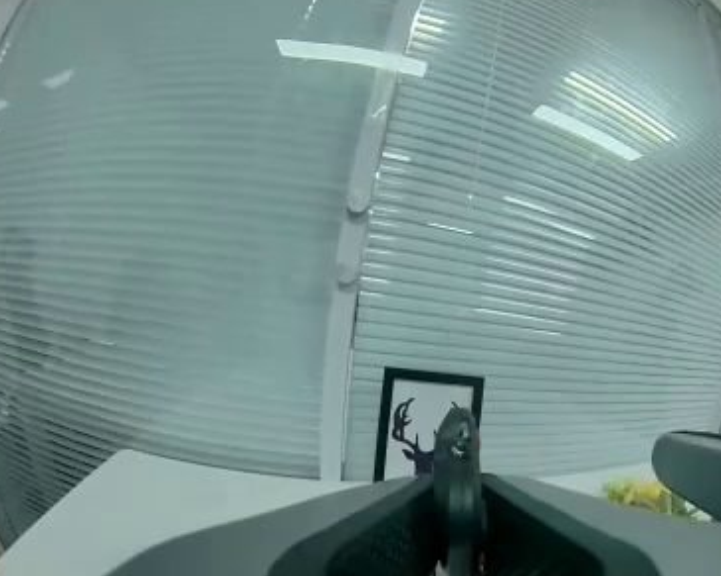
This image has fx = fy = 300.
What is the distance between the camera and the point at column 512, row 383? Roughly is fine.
Around 43 centimeters.

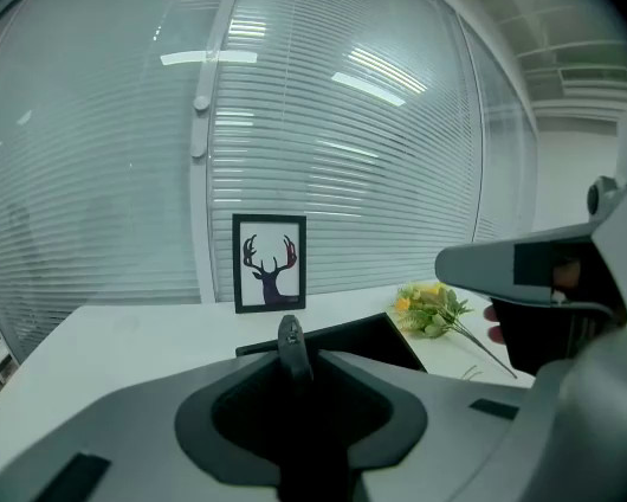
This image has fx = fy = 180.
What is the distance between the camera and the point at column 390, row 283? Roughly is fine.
Around 57 centimeters.

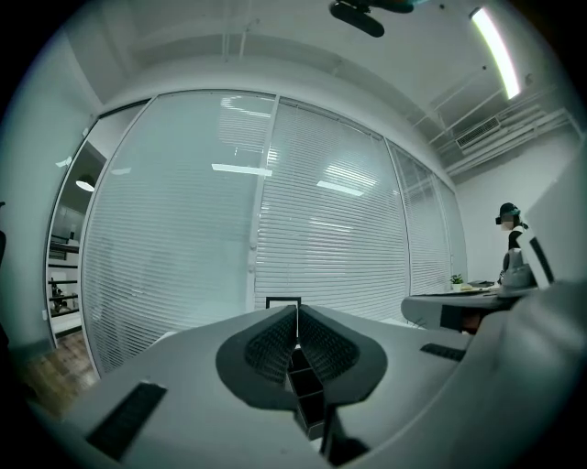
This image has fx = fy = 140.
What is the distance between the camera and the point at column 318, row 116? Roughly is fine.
Around 91 centimeters.

